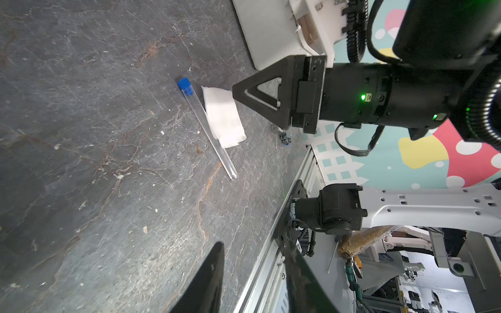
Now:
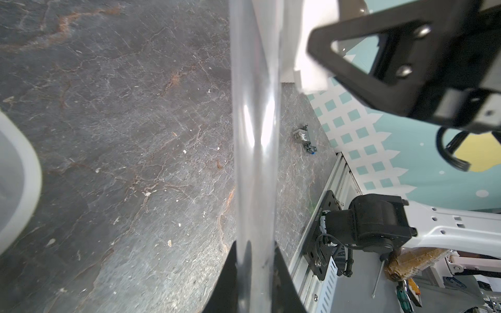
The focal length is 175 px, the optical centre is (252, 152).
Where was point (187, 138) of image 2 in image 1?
[165, 118]
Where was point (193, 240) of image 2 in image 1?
[170, 226]
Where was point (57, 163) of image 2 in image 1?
[1, 135]
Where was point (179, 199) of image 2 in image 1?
[155, 183]
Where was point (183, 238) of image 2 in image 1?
[160, 224]
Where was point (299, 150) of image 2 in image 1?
[275, 140]
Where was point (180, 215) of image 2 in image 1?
[156, 200]
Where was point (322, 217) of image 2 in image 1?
[292, 204]
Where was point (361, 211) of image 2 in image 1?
[326, 199]
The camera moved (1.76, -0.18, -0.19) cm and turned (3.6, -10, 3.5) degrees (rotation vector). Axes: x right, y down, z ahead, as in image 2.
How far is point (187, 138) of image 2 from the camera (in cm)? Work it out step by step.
Same point in image 1: (165, 118)
Lens distortion: small
Corrected for the turn = (165, 118) rotated by (-3.6, 10, -3.5) degrees = (200, 135)
Disparity in x = 200 − 187 = 13 px
Pixels from centre = 200 − 252 = -52 px
Depth = (focal length × move right − pixels from centre × move ahead) ÷ disparity = (175 × 1.76 − (-52) × (-0.19)) ÷ 13 = (308 − 9.88) ÷ 13 = 298.12 ÷ 13 = 22.9 cm
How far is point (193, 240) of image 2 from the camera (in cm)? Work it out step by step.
Same point in image 1: (170, 226)
Lens distortion: small, but non-square pixels can throw off triangulation
Depth by eye ≈ 20.2 cm
